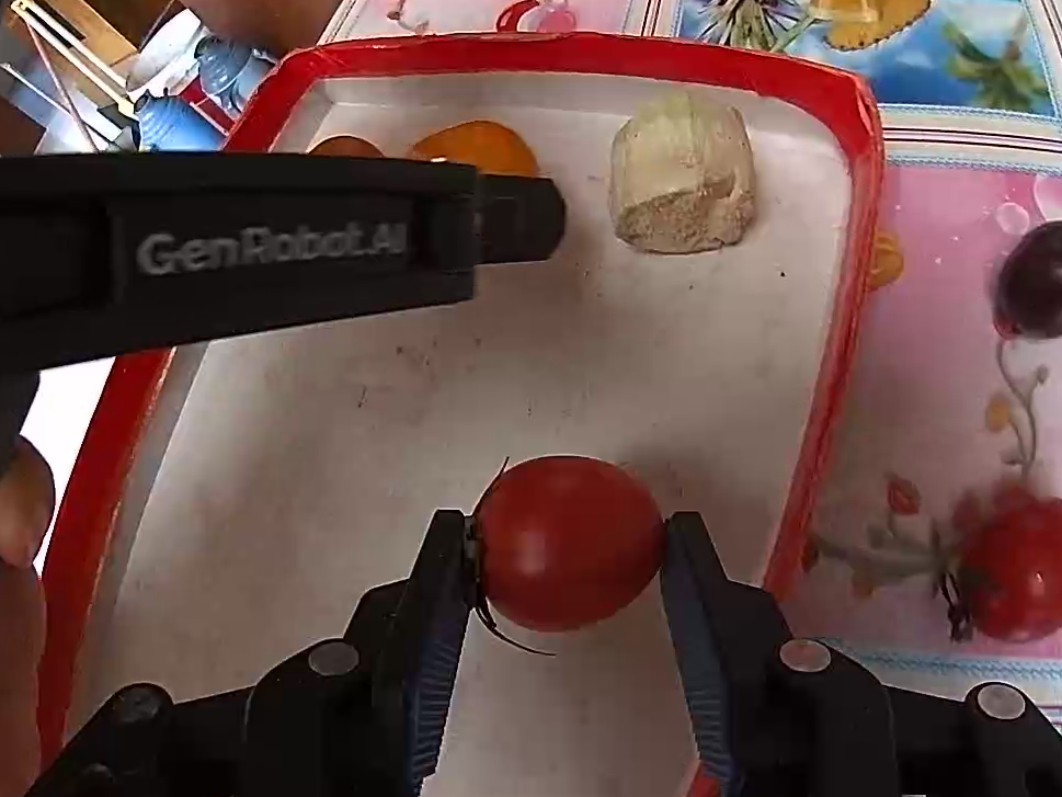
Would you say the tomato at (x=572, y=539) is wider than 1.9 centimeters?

Yes.

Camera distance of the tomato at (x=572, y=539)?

Around 105 millimeters.

